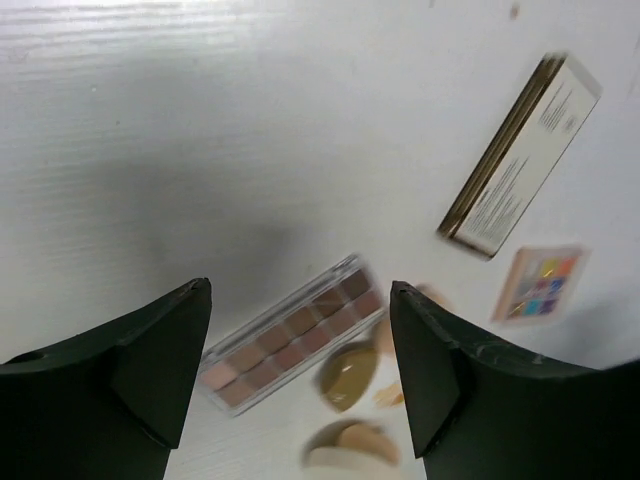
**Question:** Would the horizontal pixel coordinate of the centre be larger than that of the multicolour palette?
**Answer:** no

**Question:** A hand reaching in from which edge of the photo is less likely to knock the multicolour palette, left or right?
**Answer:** left

